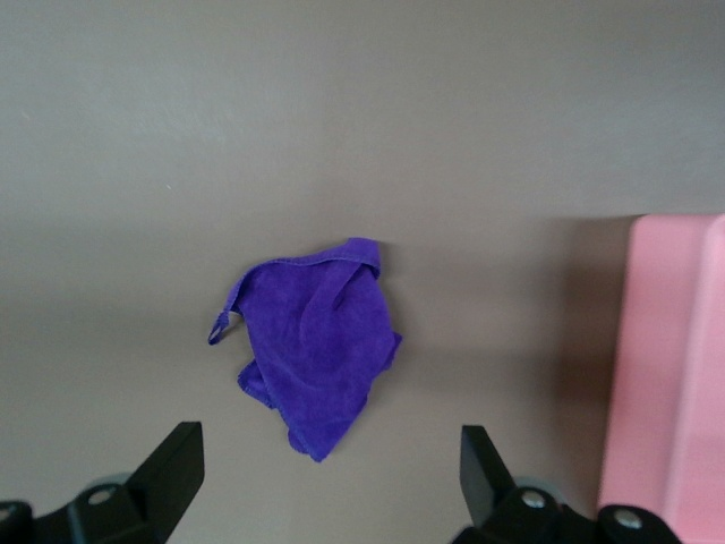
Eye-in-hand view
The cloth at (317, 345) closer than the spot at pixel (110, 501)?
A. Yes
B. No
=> B
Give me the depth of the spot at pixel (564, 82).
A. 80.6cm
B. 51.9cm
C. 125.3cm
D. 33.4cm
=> D
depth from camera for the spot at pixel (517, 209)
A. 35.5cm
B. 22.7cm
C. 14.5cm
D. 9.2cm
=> A
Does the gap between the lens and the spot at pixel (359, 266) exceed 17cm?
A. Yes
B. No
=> A
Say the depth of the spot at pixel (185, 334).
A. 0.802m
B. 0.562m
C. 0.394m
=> C
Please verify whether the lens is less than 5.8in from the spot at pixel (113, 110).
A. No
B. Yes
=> A
